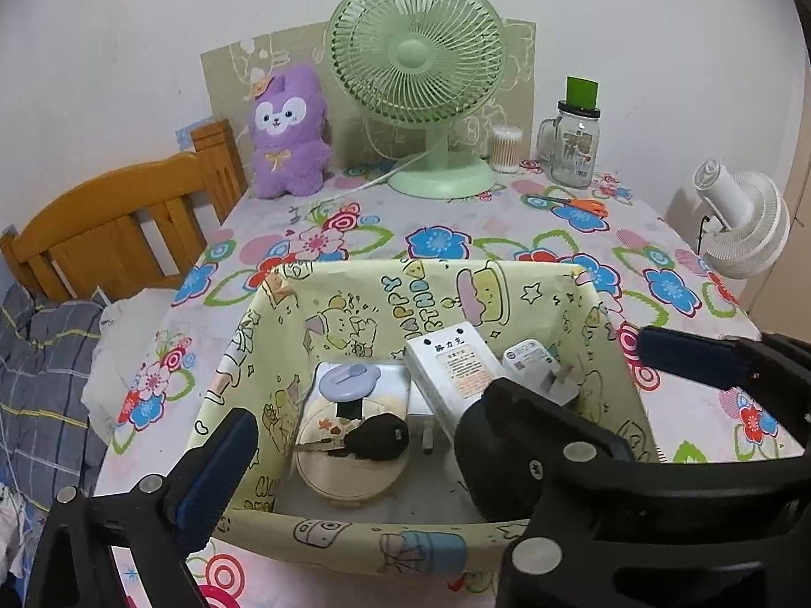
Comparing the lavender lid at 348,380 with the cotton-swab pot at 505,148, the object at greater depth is the cotton-swab pot.
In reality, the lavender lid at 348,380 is 42 mm wide.
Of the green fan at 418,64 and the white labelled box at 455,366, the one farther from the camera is the green fan.
